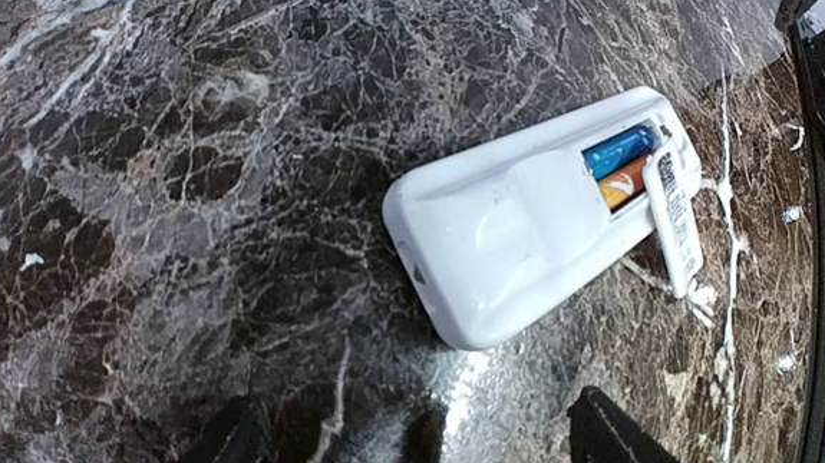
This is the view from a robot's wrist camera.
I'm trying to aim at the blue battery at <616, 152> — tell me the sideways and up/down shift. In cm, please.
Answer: 6 centimeters right; 3 centimeters up.
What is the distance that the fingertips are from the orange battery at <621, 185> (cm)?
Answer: Approx. 9 centimeters.
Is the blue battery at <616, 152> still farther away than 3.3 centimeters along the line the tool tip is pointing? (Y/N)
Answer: Y.
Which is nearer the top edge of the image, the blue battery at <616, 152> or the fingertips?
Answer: The blue battery at <616, 152>.
